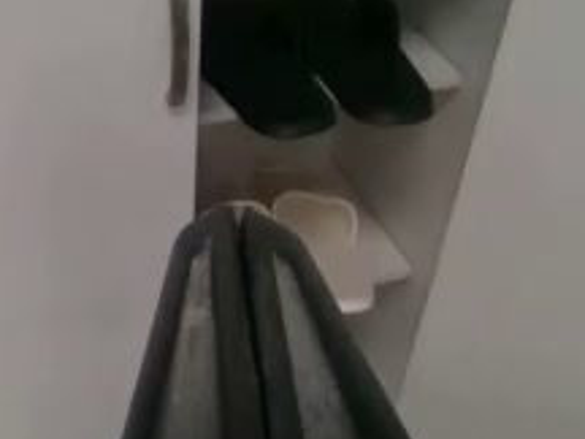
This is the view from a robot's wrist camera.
Prompt: Estimate how far from the lens the surface at x=572, y=60 is.
A: 24.6 inches B: 40.4 inches
Response: A

Prompt: Estimate how far from the lens the surface at x=266, y=63 is.
A: 16.6 inches B: 10.3 inches C: 26.8 inches D: 43.3 inches
Response: C

Prompt: Estimate how far from the lens the surface at x=415, y=283 is.
A: 32.7 inches B: 10.0 inches C: 18.0 inches
Response: A

Prompt: Estimate how far from the lens the surface at x=372, y=315 is.
A: 36.6 inches B: 75.4 inches
Response: A

Prompt: Estimate how far from the lens the surface at x=147, y=223 is.
A: 23.2 inches B: 47.6 inches
Response: A

Prompt: Estimate how far from the lens the surface at x=25, y=256 is.
A: 11.0 inches B: 7.7 inches C: 15.6 inches D: 22.2 inches
Response: D

Prompt: Distance of the surface at x=429, y=326 from the lens?
A: 31.2 inches B: 8.8 inches C: 4.7 inches D: 16.6 inches
Response: A

